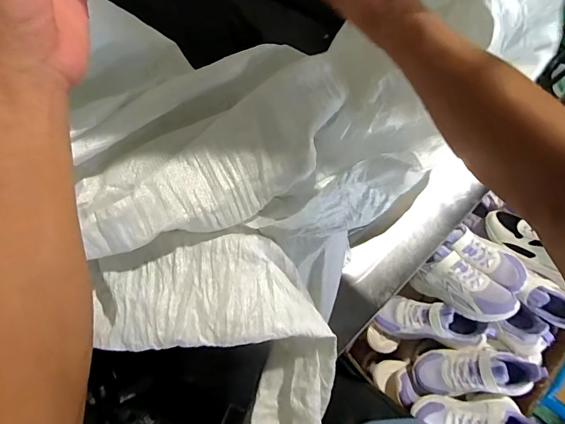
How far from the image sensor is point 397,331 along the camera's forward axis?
0.91 metres

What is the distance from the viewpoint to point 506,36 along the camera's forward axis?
36.9 cm

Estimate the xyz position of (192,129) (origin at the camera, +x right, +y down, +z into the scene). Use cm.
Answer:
(-10.3, -9.5, 42.2)

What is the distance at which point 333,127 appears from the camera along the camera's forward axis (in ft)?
1.51

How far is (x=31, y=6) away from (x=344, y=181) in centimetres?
32.6

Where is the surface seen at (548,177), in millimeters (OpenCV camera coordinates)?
(202, -27, 291)

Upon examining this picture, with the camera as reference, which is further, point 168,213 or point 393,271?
point 393,271

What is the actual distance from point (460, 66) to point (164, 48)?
32.5cm

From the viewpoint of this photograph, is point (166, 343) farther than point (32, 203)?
Yes

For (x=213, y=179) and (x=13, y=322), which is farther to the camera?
(x=213, y=179)

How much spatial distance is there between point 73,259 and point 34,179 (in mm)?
52

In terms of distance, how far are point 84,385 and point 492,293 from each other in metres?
0.80

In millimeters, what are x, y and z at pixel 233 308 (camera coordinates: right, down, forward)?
(-51, 97, 401)

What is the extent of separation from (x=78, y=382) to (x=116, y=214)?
171 mm

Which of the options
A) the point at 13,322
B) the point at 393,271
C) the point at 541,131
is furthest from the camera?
the point at 393,271

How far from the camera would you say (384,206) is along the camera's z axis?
1.549 feet

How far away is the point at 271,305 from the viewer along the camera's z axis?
1.347 feet

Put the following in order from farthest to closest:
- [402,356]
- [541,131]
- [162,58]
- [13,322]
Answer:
[402,356] > [162,58] > [541,131] > [13,322]

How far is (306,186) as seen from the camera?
1.609 ft

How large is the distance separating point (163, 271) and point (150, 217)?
2.83 inches

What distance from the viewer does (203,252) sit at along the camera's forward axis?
0.42m

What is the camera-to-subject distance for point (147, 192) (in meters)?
0.38

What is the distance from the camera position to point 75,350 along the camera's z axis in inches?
8.85
